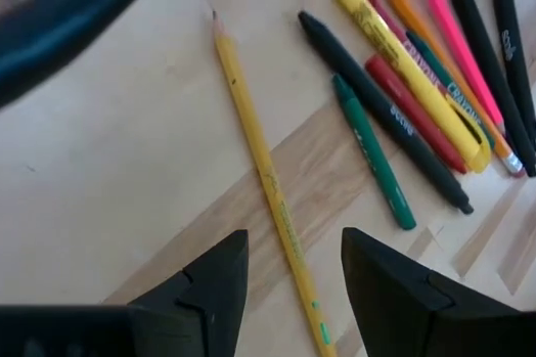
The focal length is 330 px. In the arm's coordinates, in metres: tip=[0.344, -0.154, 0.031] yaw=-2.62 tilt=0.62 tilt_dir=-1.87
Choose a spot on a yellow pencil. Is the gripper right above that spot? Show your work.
Yellow pencil: pixel (265, 185)
Spot straight below the gripper: (252, 237)
Error right in the image ≈ 0.006 m
Error up in the image ≈ 0.022 m
Image right, in the arm's axes = (cos(yaw), sin(yaw)) = (cos(-2.62), sin(-2.62)) = (-0.867, -0.498)
Image up, in the arm's axes = (-sin(yaw), cos(yaw)) = (0.498, -0.867)
Move = error right * image right + error up * image up = 0.006 * (-0.867, -0.498) + 0.022 * (0.498, -0.867) = (0.006, -0.022) m
Goal = tip + move = (0.344, -0.154) + (0.006, -0.022) = (0.350, -0.176) m
Distance to move = sqrt(0.006^2 + (-0.022)^2) = 0.023 m
Lined up (within 0.02 m)? 0.023 >= 0.02, so no
